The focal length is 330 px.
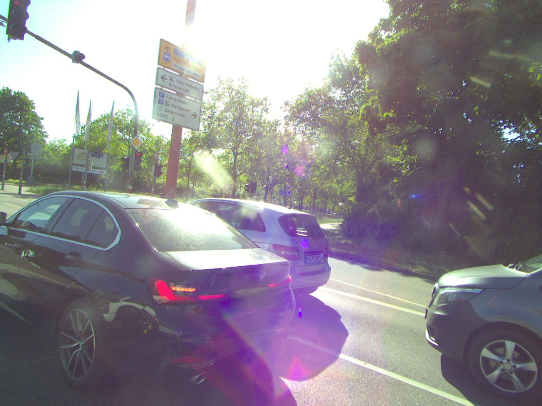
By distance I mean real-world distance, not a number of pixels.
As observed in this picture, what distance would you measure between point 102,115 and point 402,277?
40108mm

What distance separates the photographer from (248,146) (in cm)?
3603

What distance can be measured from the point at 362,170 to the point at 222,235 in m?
31.3

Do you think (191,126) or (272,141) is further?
(272,141)

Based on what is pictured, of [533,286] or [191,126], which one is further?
[191,126]

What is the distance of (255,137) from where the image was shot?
3383 cm

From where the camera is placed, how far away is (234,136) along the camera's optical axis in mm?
33828

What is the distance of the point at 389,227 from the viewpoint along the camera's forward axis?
15.0 m

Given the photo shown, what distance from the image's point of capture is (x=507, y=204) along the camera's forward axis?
13584 millimetres

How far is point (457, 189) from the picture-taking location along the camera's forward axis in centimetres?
1641

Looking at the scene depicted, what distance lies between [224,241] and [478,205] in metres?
14.8

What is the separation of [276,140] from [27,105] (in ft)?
149

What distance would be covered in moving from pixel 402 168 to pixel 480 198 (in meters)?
5.06

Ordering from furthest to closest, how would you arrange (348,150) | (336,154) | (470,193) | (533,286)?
(348,150) → (336,154) → (470,193) → (533,286)

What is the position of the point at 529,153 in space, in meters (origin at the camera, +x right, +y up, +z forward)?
(8.42, 1.54, 10.47)

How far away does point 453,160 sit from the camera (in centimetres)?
1145

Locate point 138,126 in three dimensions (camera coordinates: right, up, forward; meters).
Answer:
(-15.60, 8.64, 40.59)

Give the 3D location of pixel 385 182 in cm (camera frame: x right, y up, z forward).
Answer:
(549, 93, 1569)

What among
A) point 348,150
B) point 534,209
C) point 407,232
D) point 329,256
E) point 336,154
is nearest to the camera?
point 329,256

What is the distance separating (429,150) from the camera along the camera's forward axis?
11.6 metres

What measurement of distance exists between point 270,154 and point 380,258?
24029mm

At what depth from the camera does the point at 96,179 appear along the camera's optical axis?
70.1 meters

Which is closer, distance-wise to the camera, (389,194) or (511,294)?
(511,294)
